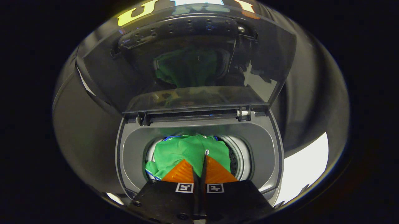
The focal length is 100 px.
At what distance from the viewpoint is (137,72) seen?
12.1 centimetres

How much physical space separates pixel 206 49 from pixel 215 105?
12.2cm

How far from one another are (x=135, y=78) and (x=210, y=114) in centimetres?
16.9

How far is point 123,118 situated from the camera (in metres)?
0.20

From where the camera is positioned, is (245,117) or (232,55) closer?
(232,55)

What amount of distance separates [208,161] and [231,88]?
0.449 feet

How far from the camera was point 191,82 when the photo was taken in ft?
0.50

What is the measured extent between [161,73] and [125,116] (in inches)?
6.65

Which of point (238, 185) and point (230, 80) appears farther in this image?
point (230, 80)

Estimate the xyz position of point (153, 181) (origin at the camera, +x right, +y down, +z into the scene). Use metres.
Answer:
(-0.044, 0.067, 0.065)

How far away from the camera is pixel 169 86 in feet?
0.51

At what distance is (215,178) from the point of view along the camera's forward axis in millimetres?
81

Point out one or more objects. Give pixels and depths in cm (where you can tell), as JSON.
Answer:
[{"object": "drum", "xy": [238, 157]}, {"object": "green garment", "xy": [190, 153]}, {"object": "washing machine", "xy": [200, 130]}, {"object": "lid", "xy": [193, 58], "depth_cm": 11.6}]

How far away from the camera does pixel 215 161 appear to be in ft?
0.39

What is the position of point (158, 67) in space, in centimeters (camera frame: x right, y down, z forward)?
(-6.2, -8.1, 12.0)

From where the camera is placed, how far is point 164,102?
0.613ft

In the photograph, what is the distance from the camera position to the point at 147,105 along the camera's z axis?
0.19 meters

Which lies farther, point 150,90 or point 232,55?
point 150,90
